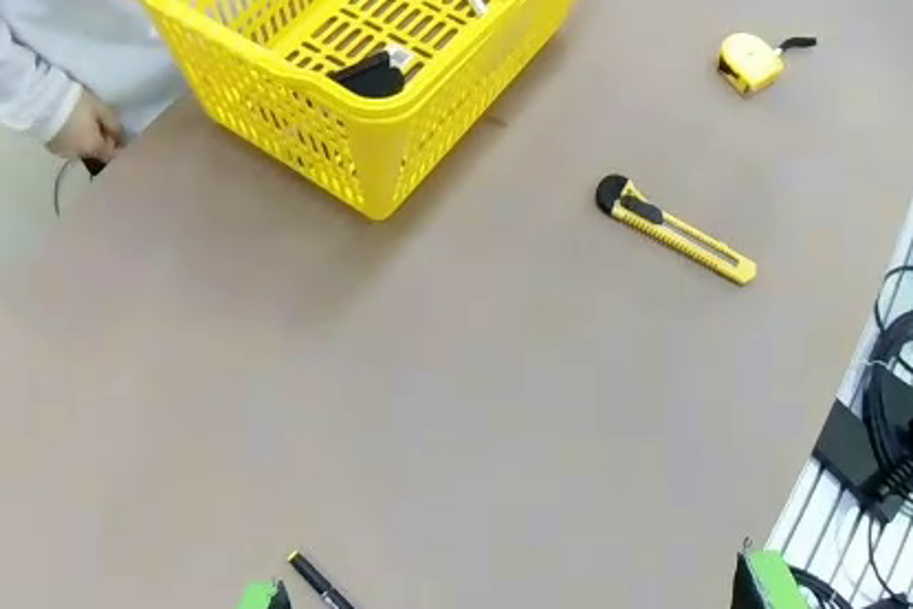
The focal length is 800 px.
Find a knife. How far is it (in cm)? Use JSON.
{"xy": [676, 227], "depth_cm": 62.2}
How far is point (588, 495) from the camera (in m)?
0.543
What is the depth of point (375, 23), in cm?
68.3
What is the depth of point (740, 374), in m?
0.585
